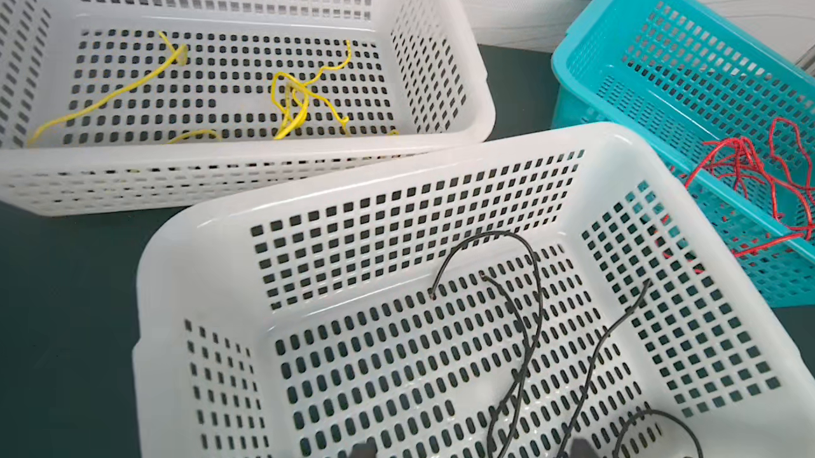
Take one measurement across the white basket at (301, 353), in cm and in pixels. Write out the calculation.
Physical span ~ 36.8 cm
Opposite edges: (135, 376), (804, 366)
Span in pixels = sqrt((804 - 135)**2 + (376 - 366)**2) = 669 px
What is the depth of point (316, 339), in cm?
30.1
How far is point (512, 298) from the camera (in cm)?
35.6
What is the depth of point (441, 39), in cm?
36.3
